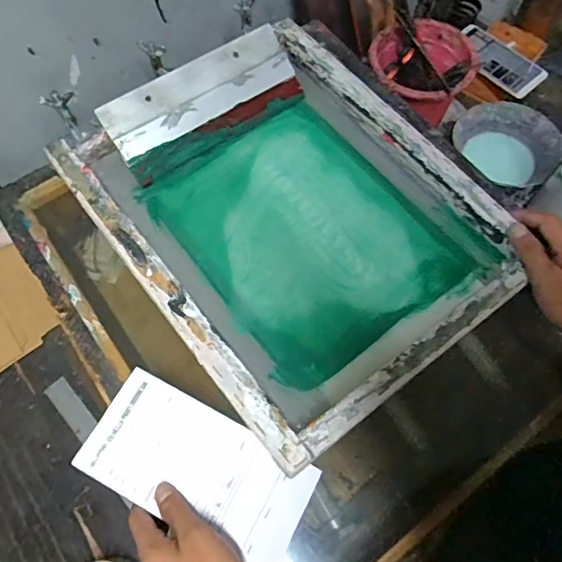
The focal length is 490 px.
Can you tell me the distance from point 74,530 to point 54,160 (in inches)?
17.21

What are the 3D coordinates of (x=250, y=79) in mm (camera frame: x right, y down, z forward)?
(-38, -251, 608)

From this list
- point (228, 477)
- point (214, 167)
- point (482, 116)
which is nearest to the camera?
point (228, 477)

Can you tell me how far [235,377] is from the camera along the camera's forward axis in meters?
0.453

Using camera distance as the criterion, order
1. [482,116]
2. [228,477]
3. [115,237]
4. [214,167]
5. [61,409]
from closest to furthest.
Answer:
[228,477], [115,237], [214,167], [61,409], [482,116]

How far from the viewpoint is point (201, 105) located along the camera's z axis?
23.23 inches

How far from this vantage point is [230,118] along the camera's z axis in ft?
1.997

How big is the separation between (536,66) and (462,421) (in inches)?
22.35

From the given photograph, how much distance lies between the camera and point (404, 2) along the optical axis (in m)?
0.764

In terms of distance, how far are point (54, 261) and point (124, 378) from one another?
0.538 feet

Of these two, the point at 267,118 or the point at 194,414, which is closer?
the point at 194,414

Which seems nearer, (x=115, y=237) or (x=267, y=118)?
(x=115, y=237)

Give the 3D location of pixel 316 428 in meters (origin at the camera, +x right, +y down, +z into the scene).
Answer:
(0.031, 0.131, 0.436)

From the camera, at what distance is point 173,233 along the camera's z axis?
0.551m

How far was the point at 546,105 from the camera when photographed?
2.550ft

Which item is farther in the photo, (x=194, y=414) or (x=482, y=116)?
(x=482, y=116)

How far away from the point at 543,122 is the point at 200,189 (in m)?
0.534

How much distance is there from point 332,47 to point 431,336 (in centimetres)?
44.8

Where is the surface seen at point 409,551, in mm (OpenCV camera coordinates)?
(115, 243, 440)

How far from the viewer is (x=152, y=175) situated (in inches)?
22.79

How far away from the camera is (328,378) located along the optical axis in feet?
1.614

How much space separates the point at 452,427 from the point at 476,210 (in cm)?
26.2

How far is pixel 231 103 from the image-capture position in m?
0.605
